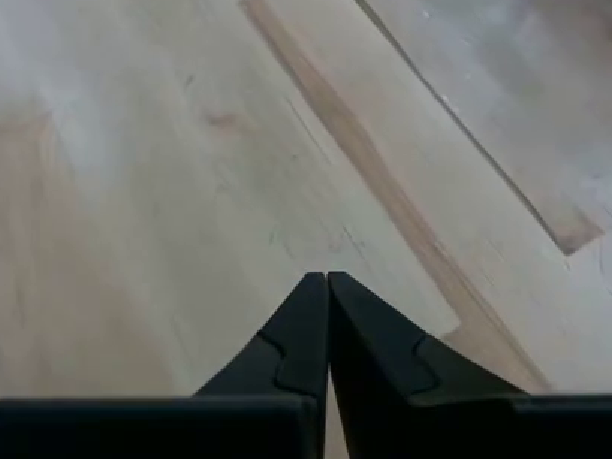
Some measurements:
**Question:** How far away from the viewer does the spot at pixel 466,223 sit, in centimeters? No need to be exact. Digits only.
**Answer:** 17

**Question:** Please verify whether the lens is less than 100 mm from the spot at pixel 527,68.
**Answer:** no

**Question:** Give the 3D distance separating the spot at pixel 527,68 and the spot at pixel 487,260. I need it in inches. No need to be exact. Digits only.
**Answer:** 3

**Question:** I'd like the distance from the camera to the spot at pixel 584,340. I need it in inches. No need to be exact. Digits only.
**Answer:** 6

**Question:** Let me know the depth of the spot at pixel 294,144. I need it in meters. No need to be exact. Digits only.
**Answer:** 0.18

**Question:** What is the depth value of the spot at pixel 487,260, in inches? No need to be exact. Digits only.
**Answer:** 6

